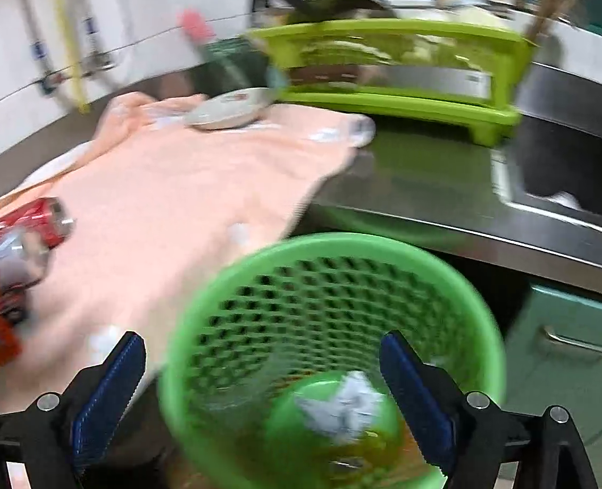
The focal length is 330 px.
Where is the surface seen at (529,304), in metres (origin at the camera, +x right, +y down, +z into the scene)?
(0.251, 0.063, 0.287)

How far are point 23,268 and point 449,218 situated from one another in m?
0.438

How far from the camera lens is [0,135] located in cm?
42.2

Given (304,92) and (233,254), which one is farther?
(304,92)

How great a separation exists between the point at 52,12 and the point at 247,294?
2.417ft

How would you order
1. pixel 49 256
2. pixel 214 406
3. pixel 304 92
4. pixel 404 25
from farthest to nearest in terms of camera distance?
1. pixel 304 92
2. pixel 404 25
3. pixel 49 256
4. pixel 214 406

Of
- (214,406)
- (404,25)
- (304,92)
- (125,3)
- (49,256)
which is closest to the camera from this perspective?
(214,406)

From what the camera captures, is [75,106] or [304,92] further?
[75,106]

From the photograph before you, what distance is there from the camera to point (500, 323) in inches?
13.44

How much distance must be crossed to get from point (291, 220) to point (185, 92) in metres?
0.524

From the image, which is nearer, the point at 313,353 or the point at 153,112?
the point at 313,353

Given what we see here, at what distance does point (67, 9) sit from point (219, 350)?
764 millimetres

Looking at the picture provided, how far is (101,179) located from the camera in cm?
47.1

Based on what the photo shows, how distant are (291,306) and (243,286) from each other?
73mm

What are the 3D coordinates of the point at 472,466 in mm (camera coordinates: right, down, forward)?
(40, 48, 52)

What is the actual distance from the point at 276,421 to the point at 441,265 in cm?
29.4

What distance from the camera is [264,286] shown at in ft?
1.115

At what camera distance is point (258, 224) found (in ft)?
1.150

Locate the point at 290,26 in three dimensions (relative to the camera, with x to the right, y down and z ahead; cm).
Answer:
(-0.6, -32.6, 41.3)

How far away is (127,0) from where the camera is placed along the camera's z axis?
21.82 inches

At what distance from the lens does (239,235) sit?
13.34 inches

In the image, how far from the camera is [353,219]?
33.5 centimetres

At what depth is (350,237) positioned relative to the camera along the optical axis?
334 millimetres
